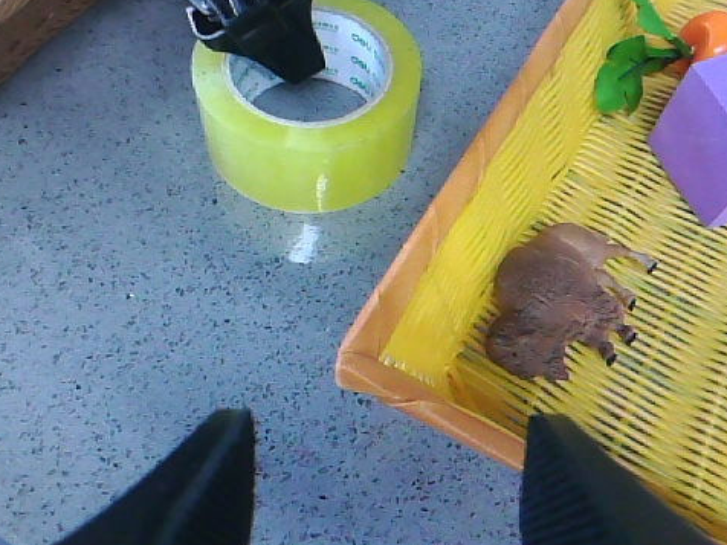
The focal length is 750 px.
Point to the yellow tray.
[701, 376]

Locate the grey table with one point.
[90, 299]

